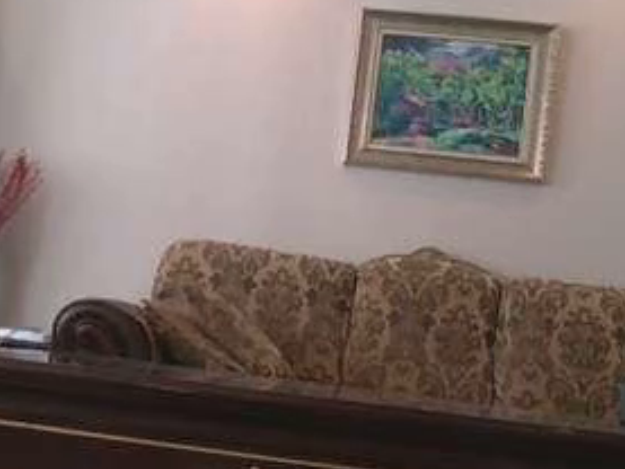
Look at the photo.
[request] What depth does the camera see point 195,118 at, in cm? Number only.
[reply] 366.5
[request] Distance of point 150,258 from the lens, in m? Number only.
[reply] 3.591
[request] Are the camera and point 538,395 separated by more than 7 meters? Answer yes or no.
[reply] No.
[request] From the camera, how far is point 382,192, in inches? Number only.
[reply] 139.7
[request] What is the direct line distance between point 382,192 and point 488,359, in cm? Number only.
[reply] 82.5
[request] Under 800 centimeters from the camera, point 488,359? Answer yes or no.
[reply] Yes.
